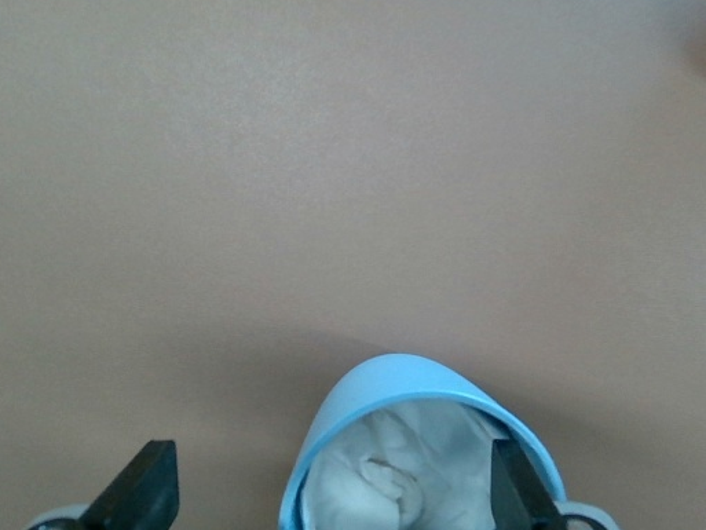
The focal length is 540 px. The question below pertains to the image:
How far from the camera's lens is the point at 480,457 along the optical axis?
0.185m

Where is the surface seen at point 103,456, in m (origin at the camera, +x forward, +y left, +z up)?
(0.249, 0.114, -0.088)

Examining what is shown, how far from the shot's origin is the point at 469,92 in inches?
9.54

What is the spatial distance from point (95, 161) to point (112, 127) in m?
0.017

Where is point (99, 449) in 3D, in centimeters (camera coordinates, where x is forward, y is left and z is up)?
(24.9, 11.6, -8.4)

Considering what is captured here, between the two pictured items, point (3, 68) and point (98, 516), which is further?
point (3, 68)

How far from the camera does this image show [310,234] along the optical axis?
245 mm

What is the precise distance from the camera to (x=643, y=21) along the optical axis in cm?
24.1

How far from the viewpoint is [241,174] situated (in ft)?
0.798

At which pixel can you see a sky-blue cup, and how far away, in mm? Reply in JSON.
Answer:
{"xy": [399, 395], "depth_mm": 170}

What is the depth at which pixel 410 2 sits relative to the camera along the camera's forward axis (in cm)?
24.0

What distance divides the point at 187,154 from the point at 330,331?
103 millimetres

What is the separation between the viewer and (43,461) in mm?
249

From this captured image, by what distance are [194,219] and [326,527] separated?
141 mm

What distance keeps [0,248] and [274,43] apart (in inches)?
6.10

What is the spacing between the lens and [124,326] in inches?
9.69
